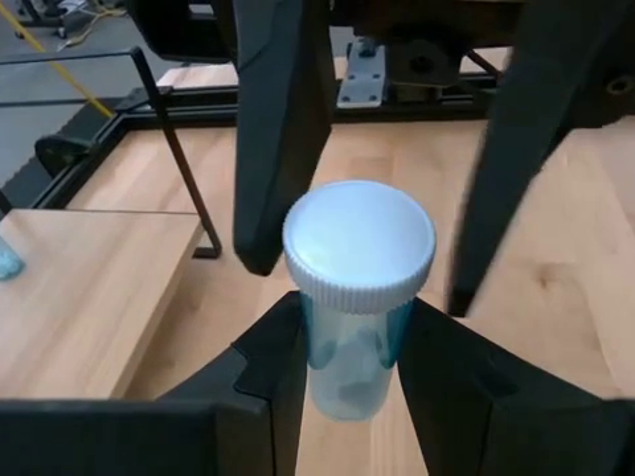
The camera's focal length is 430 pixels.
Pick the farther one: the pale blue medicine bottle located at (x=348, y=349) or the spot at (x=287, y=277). the spot at (x=287, y=277)
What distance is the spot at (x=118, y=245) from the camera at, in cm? 33.2 centimeters
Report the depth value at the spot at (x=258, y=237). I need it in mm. 69 millimeters
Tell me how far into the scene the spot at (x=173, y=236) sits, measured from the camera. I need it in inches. 13.0 inches
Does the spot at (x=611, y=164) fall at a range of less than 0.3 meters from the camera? no
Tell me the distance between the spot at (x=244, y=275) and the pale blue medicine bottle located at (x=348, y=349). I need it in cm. 27.7 centimeters
